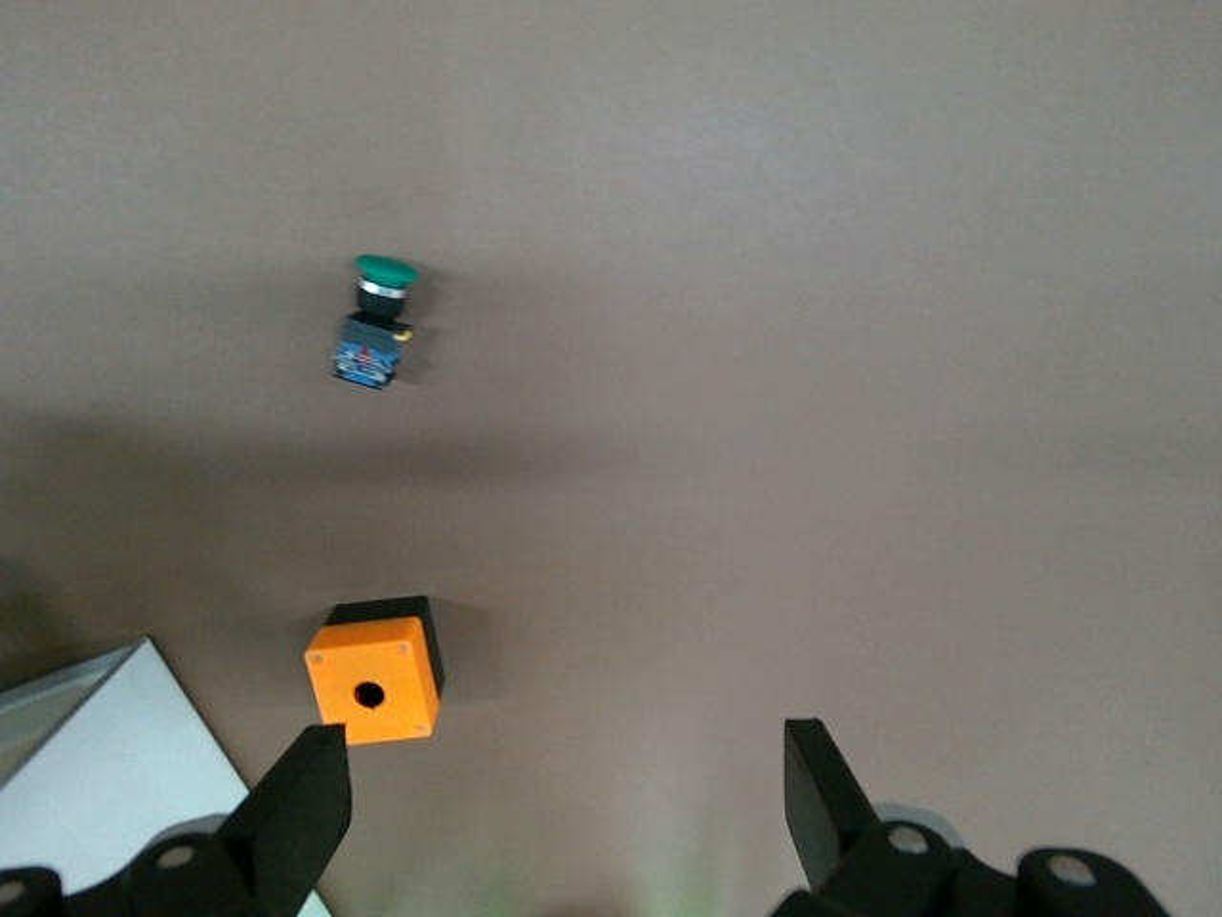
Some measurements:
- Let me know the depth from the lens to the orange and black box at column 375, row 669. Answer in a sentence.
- The orange and black box at column 375, row 669 is at a depth of 0.495 m.
